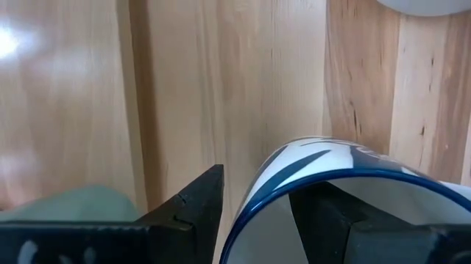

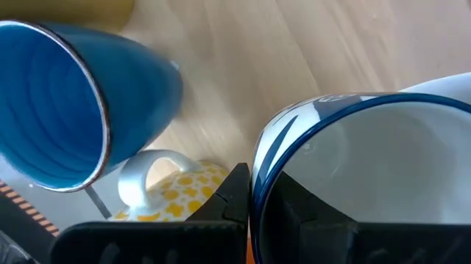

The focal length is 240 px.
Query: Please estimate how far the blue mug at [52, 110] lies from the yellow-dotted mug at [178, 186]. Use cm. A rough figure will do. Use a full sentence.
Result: The blue mug at [52, 110] and the yellow-dotted mug at [178, 186] are 9cm apart.
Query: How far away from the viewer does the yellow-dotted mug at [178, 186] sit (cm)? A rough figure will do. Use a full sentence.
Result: In this image, the depth of the yellow-dotted mug at [178, 186] is roughly 16cm.
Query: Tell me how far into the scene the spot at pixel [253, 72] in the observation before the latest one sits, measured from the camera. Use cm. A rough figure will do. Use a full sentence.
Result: From the lens, the spot at pixel [253, 72] in the observation before the latest one is about 17cm away.
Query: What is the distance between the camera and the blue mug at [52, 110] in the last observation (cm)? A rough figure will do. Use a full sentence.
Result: The blue mug at [52, 110] in the last observation appears at a camera distance of 15cm.
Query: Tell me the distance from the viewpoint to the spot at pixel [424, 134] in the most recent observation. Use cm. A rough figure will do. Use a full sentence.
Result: The range from the camera to the spot at pixel [424, 134] in the most recent observation is 10cm.
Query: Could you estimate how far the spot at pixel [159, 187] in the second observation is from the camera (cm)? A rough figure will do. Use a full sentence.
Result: Looking through the camera, the spot at pixel [159, 187] in the second observation is about 15cm away.
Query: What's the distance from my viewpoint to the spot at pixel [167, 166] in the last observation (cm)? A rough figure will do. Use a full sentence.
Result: The scene depth at the spot at pixel [167, 166] in the last observation is 23cm.
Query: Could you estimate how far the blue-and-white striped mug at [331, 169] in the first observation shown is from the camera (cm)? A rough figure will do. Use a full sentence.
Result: The picture puts the blue-and-white striped mug at [331, 169] in the first observation shown at a depth of 7cm.
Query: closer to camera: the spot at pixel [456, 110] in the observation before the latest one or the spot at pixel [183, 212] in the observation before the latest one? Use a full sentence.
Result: Looking at the spot at pixel [456, 110] in the observation before the latest one and the spot at pixel [183, 212] in the observation before the latest one, the camera sits closer to the spot at pixel [183, 212] in the observation before the latest one.
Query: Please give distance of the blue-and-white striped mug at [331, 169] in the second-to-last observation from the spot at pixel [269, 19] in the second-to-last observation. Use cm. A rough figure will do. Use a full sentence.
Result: The estimated distance from the spot at pixel [269, 19] in the second-to-last observation to the blue-and-white striped mug at [331, 169] in the second-to-last observation is 12cm.
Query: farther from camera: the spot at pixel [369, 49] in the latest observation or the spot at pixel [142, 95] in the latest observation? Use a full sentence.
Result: Comparing the spot at pixel [369, 49] in the latest observation with the spot at pixel [142, 95] in the latest observation, the object at greater depth is the spot at pixel [369, 49] in the latest observation.
